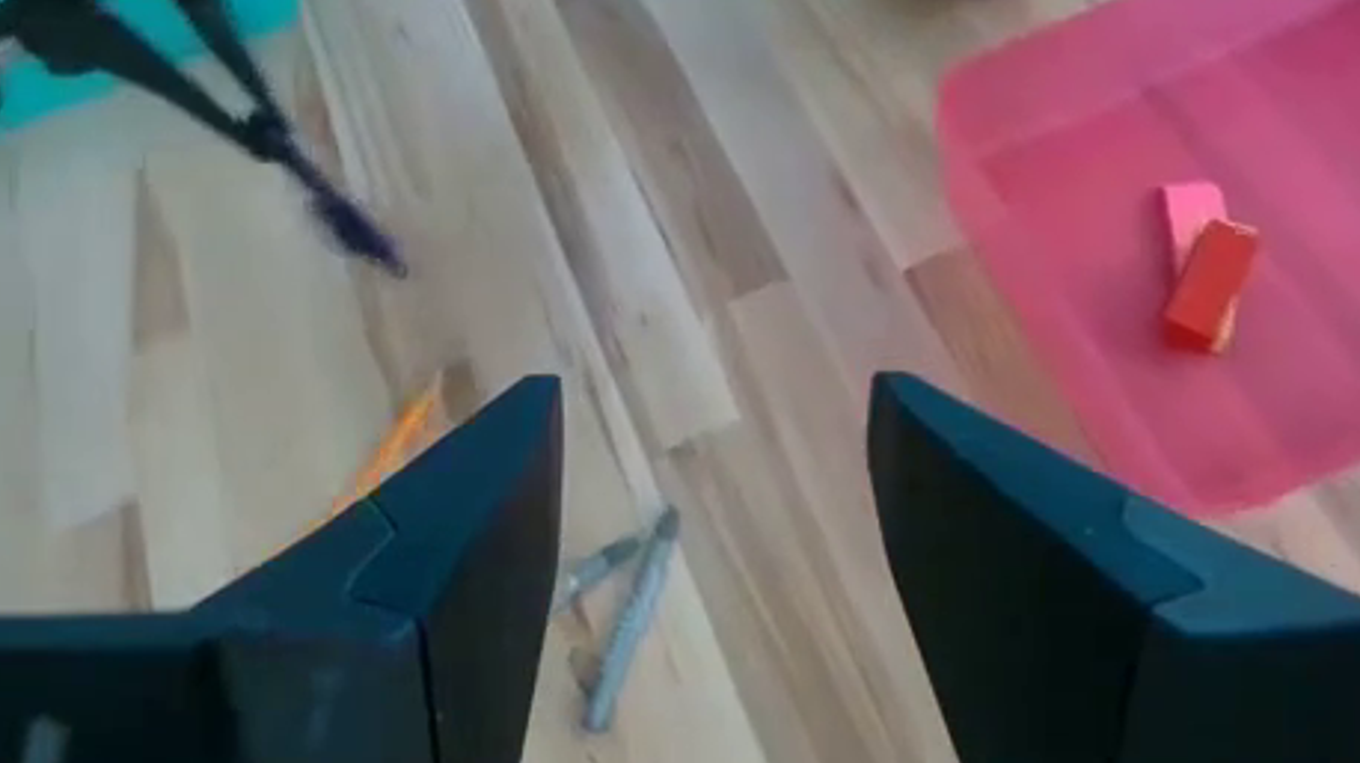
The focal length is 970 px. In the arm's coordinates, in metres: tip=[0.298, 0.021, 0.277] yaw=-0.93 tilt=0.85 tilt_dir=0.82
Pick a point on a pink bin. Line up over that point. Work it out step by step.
Pink bin: at (1331, 218)
Going straight down, the gripper lands at: (826, 643)
Offset right in the image ≈ 0.219 m
Offset up in the image ≈ 0.158 m
Image right, in the arm's axes = (cos(yaw), sin(yaw)) = (cos(-0.93), sin(-0.93)) = (0.598, -0.802)
Image up, in the arm's axes = (-sin(yaw), cos(yaw)) = (0.802, 0.598)
Move = offset right × image right + offset up × image up = 0.219 × (0.598, -0.802) + 0.158 × (0.802, 0.598) = (0.258, -0.081) m
Target = tip + move = (0.298, 0.021) + (0.258, -0.081) = (0.556, -0.060) m
Distance to move = √(0.258² + (-0.081)²) = 0.270 m
Lined up before moving (within 0.02 m)? 0.270 ≥ 0.02, so no
